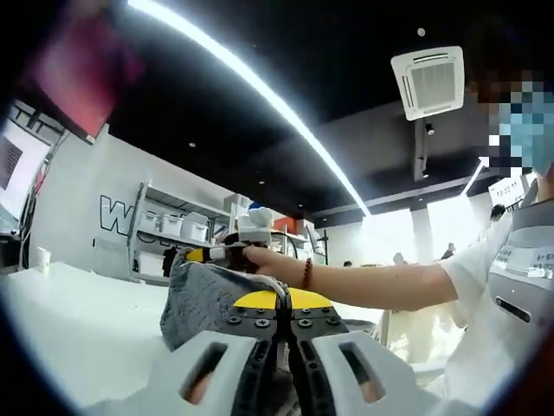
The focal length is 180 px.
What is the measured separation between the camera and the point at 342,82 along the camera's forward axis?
1.866 m

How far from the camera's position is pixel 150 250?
7.247 ft

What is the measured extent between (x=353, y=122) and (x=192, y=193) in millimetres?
2998

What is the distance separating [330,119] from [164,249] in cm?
327.3

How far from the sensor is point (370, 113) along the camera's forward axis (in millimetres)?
2264

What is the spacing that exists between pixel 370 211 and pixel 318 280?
19.693 ft

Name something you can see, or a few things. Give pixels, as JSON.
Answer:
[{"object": "grey towel", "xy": [201, 296]}]

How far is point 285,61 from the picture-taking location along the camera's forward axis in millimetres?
1655

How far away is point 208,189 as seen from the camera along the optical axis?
338.7 centimetres

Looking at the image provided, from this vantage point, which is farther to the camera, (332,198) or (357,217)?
(357,217)

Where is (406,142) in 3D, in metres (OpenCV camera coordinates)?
(2.373, -1.227, 2.682)

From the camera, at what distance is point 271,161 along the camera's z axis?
3.276 m

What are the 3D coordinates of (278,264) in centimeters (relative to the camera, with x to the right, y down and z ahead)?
(-0.3, 9.9, 31.1)

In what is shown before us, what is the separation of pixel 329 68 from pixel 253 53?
92.6cm

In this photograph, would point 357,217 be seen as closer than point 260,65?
No

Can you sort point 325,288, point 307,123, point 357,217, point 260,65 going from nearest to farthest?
point 325,288
point 260,65
point 307,123
point 357,217

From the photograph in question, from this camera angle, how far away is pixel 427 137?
7.893 ft

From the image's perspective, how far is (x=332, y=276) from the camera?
0.276m
